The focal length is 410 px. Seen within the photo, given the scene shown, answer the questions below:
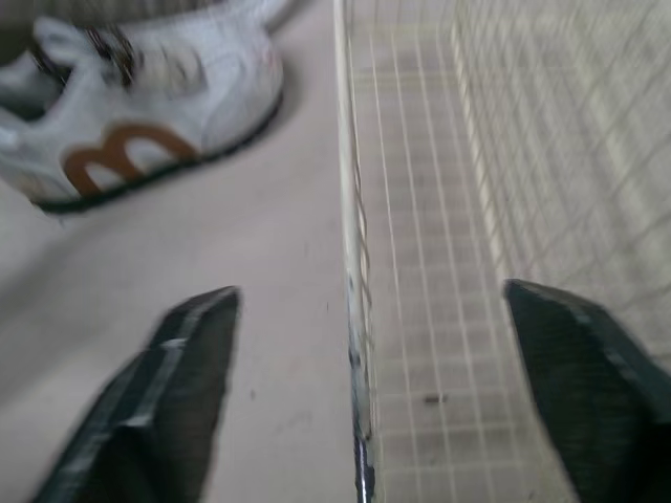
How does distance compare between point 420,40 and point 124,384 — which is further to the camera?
point 420,40

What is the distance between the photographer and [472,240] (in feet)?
0.67

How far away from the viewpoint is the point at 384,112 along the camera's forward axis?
23.1cm

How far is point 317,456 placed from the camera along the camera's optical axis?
0.539 ft

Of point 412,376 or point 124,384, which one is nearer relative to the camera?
point 124,384

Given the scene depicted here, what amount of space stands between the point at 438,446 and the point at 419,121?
0.17 m

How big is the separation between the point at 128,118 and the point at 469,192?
170 mm

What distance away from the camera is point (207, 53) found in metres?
0.21

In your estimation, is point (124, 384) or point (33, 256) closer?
point (124, 384)

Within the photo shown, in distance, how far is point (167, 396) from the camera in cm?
6.4

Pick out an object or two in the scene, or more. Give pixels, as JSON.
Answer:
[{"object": "edge wire", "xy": [352, 314]}]

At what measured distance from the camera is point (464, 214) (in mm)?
210

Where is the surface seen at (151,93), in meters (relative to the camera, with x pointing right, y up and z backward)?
(-0.087, 0.076, -0.191)

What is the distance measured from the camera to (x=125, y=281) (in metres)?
0.20

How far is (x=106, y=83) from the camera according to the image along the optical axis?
6.97 inches

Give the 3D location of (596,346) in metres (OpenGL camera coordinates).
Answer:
(0.044, -0.016, -0.069)

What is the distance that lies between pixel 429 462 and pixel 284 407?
64 mm
